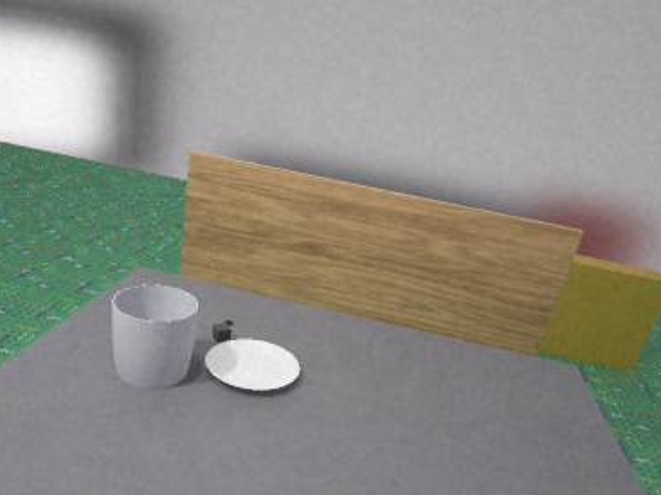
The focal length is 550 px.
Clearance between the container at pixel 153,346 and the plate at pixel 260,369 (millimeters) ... 28
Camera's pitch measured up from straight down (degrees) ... 72
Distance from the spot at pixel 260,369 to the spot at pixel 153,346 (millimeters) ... 218
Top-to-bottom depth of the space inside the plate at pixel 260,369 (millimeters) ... 13
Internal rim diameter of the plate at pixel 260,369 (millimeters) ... 168
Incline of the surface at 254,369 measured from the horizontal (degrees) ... 0
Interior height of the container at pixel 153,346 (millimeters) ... 127
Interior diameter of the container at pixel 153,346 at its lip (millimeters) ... 135
